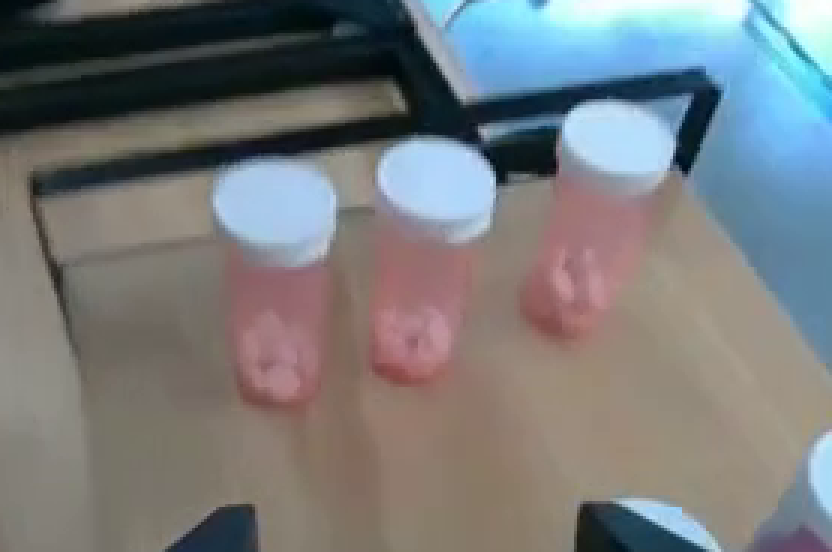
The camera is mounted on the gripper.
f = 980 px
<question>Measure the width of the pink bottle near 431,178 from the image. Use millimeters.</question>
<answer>22 millimeters</answer>
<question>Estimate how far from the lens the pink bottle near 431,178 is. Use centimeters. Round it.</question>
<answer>22 centimeters</answer>
